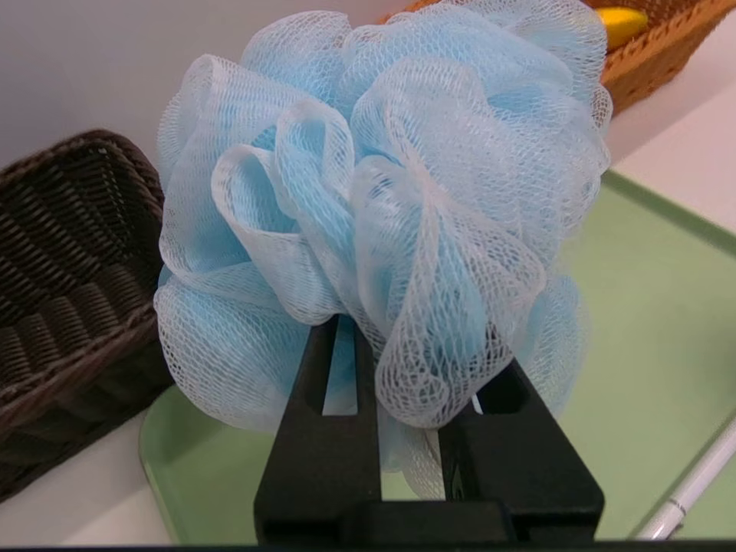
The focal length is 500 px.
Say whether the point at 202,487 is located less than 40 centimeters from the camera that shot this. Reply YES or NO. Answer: YES.
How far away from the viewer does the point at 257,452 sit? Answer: I'd estimate 28.4 centimeters.
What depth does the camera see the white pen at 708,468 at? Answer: Maybe 24.1 centimeters.
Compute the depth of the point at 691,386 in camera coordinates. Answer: Roughly 27.2 centimeters.
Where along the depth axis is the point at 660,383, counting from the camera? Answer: Roughly 27.6 centimeters from the viewpoint.
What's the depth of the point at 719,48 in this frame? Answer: Looks like 47.2 centimeters.
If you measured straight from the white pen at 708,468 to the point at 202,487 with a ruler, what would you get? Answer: I'd say 26.3 centimeters.
